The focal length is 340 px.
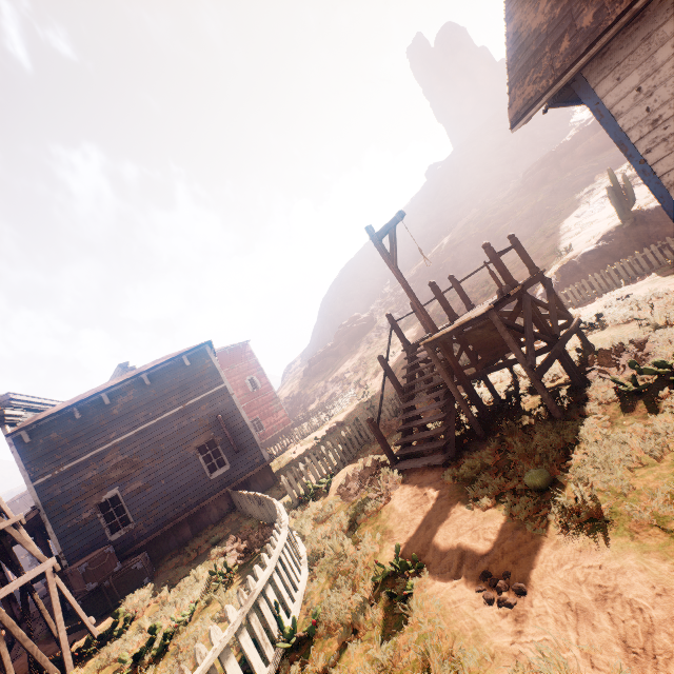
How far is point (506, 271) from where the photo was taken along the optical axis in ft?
23.7

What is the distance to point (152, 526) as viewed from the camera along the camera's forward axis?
44.1 feet

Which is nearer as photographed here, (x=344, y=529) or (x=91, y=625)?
(x=344, y=529)

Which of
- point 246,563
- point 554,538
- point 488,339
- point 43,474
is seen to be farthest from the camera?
point 43,474

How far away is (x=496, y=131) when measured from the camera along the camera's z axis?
61.8m

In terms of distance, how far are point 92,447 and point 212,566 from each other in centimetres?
797

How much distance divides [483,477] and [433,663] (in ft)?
9.09

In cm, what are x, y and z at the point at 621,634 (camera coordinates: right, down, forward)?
(211, 221, 250)

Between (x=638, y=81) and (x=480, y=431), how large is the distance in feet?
20.7

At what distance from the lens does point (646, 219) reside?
50.5 feet

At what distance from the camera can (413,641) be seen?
3428 mm

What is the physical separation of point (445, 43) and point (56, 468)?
317 feet

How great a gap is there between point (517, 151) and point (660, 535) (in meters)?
68.1

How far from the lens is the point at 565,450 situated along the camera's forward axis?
5.18 m

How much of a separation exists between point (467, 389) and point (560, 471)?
11.1ft

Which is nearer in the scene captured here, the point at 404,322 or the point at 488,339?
the point at 488,339

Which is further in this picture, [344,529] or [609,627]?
[344,529]

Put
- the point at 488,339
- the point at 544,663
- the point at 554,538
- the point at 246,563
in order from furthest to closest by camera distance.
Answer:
the point at 246,563 > the point at 488,339 > the point at 554,538 > the point at 544,663

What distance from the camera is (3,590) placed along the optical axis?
25.3 feet

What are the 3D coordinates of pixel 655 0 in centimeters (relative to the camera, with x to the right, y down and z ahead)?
(425, -449, 450)

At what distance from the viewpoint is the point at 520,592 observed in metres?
3.31

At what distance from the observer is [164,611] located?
8.21 metres

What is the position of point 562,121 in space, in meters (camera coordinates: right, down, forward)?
(34.69, -33.07, 51.75)
